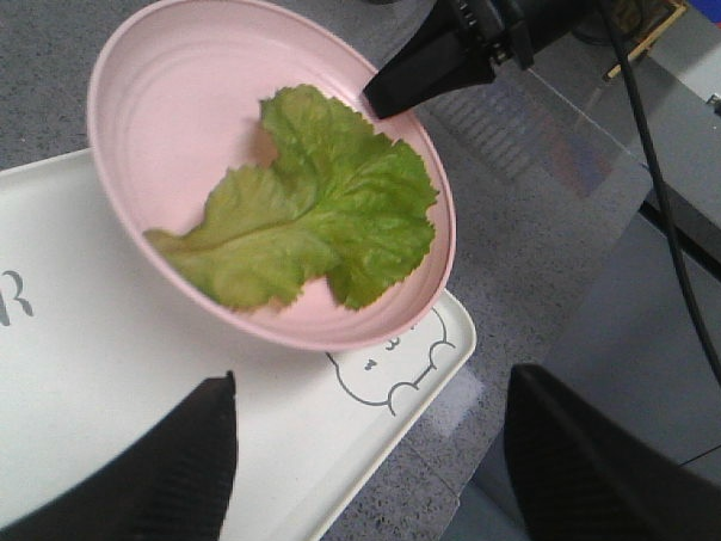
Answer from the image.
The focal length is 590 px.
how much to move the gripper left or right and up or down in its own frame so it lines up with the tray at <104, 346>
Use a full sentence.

To center the tray at <104, 346> on the tool axis, the gripper moves 13.2 cm to the left and 8.1 cm down.

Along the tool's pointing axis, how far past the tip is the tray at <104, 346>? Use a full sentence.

Projected onto the approach axis, the distance from the fingertips to the tray at <104, 346> comes to 16.9 cm.

